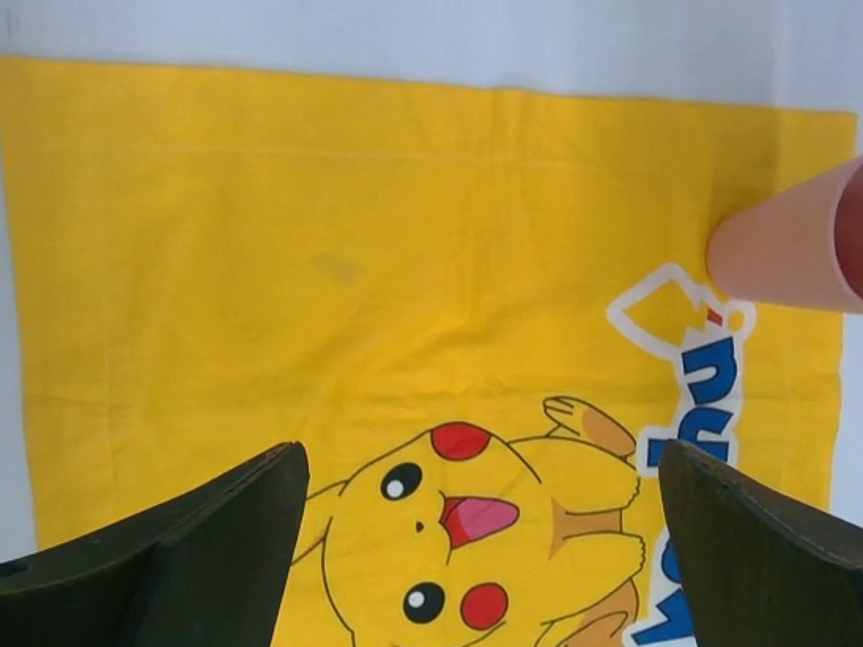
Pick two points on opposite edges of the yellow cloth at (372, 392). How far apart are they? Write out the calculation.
Real size ≈ 54.8 cm
Edge pixels: (24, 373), (837, 418)
Apparent size = √((837 − 24)² + (418 − 373)²) = 814 px
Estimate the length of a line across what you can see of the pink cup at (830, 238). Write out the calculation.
Real size ≈ 7.5 cm
Edge pixels: (823, 309), (839, 165)
Apparent size = √((839 − 823)² + (309 − 165)²) = 145 px
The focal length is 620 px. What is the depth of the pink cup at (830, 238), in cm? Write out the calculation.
Depth = focal length × real size ÷ apparent size = 620 × 7.5 ÷ 145 = 32.1 cm
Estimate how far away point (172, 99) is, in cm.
33.5
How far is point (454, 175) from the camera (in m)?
0.377
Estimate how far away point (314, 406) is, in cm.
37.7
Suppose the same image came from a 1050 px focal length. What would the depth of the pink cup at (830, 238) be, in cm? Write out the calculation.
Depth = focal length × real size ÷ apparent size = 1050 × 7.5 ÷ 145 = 54.3 cm
